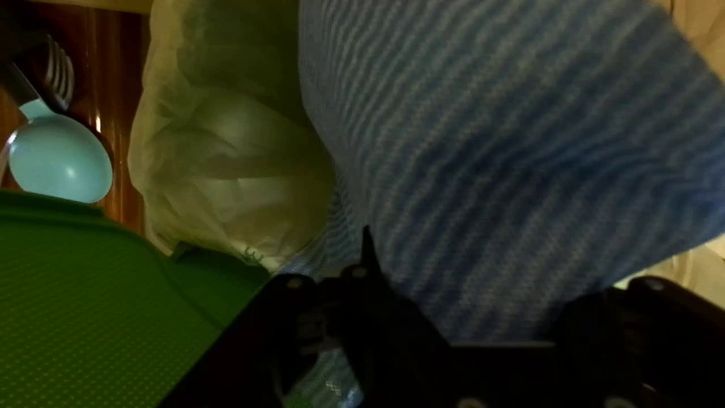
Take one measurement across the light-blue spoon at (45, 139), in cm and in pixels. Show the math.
Real span ≈ 5.7 cm
Endpoints: (13, 177), (67, 116)
Span in the image = √((67 - 13)² + (177 - 116)²) = 81 px
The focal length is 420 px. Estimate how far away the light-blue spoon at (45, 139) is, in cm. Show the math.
Depth = focal length × real span / span in the image = 420 × 5.7 / 81 = 29.6 cm
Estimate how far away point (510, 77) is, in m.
0.101
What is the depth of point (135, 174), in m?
0.224
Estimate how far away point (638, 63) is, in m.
0.094
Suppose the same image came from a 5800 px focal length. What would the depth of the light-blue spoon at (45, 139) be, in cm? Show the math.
Depth = focal length × real span / span in the image = 5800 × 5.7 / 81 = 408.1 cm
